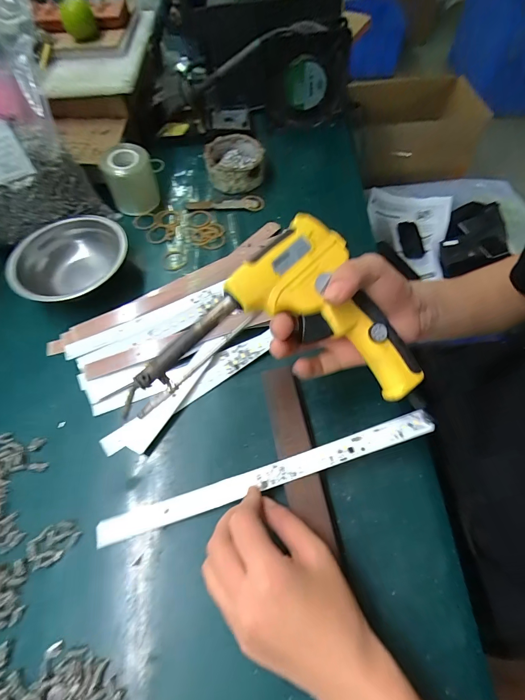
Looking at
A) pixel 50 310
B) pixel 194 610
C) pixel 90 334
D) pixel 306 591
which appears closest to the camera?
pixel 306 591

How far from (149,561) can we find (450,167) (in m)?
1.491

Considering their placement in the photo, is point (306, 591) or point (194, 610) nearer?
point (306, 591)

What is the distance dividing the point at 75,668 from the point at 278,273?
1.014 ft

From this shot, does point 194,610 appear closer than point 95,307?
Yes

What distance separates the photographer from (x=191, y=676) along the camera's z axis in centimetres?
23.4

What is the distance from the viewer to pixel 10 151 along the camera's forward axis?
1.199 feet

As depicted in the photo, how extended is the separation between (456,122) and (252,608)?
146.9cm

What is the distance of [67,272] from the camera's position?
1.400 ft

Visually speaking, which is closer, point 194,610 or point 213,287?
point 194,610

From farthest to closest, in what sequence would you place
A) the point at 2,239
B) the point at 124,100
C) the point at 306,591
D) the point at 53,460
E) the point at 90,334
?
the point at 124,100, the point at 2,239, the point at 90,334, the point at 53,460, the point at 306,591

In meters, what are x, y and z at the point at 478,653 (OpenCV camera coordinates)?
(0.147, 0.208, 0.233)

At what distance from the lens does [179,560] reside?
0.269 metres

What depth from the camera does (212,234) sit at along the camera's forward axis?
446 millimetres

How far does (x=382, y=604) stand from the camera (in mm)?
246

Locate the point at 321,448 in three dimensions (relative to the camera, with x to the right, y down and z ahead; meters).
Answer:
(0.049, 0.081, 0.280)

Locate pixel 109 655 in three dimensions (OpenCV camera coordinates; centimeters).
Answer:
(-10.9, 21.7, 24.2)

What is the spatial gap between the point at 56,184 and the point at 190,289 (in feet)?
0.710

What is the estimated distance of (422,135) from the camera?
1.112 metres

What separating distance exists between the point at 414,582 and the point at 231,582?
0.457 ft

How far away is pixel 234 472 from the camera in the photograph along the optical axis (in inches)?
11.46

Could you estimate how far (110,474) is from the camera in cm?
30.3

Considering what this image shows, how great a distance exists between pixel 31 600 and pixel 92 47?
709mm
